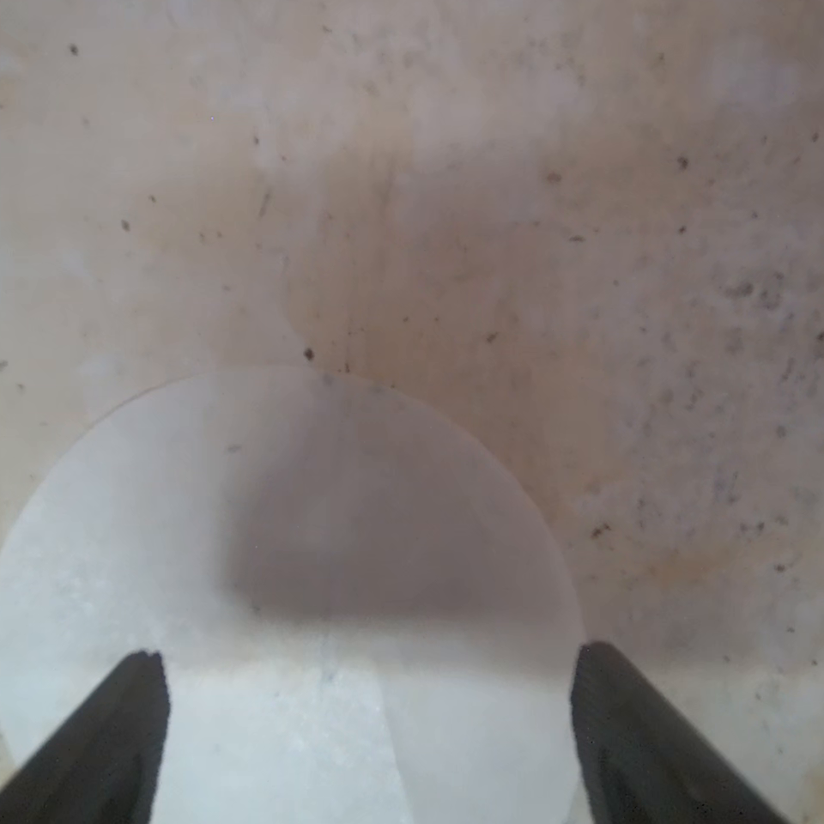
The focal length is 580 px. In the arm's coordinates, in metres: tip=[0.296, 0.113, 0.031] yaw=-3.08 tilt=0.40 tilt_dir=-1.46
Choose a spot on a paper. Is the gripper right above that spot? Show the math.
Paper: pixel (282, 577)
Going straight down, the gripper lands at: (370, 626)
Offset right in the picture: about -0.018 m
Offset up in the picture: about 0.010 m
Picture right, in the arm's axes = (cos(yaw), sin(yaw)) = (cos(-3.08), sin(-3.08)) = (-0.998, -0.062)
Picture up, in the arm's axes = (-sin(yaw), cos(yaw)) = (0.062, -0.998)
Move = offset right * picture right + offset up * picture up = -0.018 * (-0.998, -0.062) + 0.010 * (0.062, -0.998) = (0.019, -0.009) m
Target = tip + move = (0.296, 0.113) + (0.019, -0.009) = (0.315, 0.104) m
Length of the move = sqrt(0.019^2 + (-0.009)^2) = 0.021 m
Lined up (within 0.02 m)? 0.021 >= 0.02, so no
